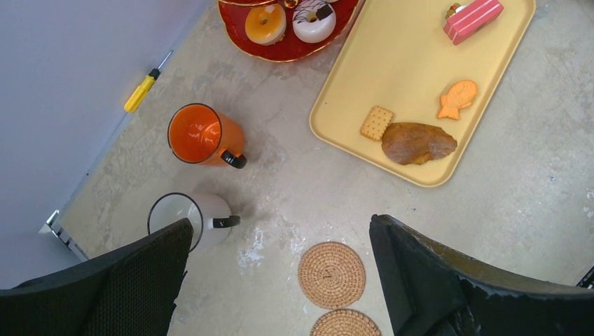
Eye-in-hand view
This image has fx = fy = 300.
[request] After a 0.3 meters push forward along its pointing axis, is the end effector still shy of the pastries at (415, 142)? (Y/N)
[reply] N
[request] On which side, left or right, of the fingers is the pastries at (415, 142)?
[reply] right
